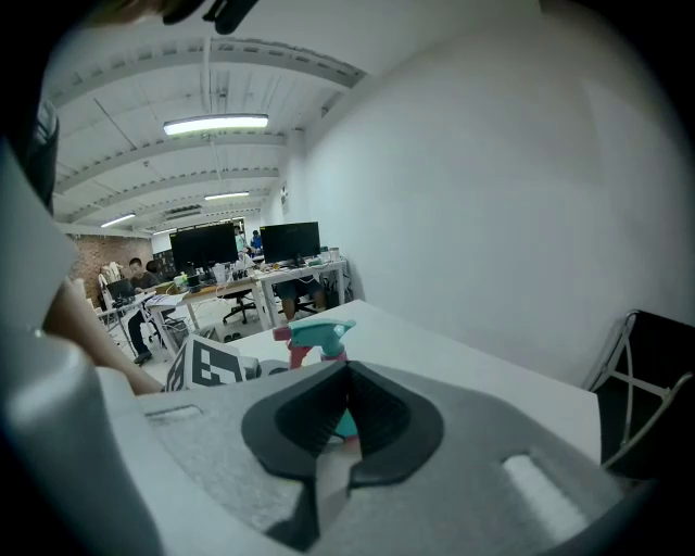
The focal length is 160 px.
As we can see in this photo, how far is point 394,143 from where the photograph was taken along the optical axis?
1.042 meters

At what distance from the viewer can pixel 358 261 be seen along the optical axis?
1756 mm

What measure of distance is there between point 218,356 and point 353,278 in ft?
5.882

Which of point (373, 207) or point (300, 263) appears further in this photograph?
point (300, 263)

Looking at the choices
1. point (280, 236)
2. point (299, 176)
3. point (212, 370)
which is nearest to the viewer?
point (212, 370)

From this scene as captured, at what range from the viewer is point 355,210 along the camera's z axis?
5.269 ft

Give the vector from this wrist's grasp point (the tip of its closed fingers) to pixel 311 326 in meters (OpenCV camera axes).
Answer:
(-0.030, -0.006, 0.048)

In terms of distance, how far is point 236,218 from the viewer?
14.167 ft

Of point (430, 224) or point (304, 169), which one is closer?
point (430, 224)

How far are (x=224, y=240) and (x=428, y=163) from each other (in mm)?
1763

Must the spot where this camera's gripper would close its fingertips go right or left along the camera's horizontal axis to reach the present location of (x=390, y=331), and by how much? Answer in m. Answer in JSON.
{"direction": "right", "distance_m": 0.134}

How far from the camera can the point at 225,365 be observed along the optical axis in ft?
0.415

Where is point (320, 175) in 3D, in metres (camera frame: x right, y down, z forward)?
(-0.379, -1.375, 1.965)

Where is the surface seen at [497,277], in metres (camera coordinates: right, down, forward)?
(0.843, -0.004, 0.741)

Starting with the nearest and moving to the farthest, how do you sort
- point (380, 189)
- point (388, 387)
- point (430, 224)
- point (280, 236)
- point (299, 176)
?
point (388, 387) < point (430, 224) < point (380, 189) < point (280, 236) < point (299, 176)

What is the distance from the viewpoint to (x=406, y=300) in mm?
1364

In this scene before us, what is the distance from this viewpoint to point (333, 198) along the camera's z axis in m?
1.855

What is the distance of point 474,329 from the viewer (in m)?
0.916

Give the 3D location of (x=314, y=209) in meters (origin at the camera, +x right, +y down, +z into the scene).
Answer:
(-0.517, -1.027, 2.299)

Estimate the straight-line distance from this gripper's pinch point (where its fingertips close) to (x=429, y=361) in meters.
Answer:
0.344

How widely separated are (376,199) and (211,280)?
1.645 meters

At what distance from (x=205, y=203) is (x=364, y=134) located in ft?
16.935

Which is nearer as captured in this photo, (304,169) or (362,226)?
(362,226)

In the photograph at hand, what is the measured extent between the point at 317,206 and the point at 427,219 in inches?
64.95

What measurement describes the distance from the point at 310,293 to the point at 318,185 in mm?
1474

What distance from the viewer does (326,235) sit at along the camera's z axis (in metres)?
2.189

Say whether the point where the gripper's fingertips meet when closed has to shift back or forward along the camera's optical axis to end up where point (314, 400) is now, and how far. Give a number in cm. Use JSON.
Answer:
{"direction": "back", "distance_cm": 3.1}
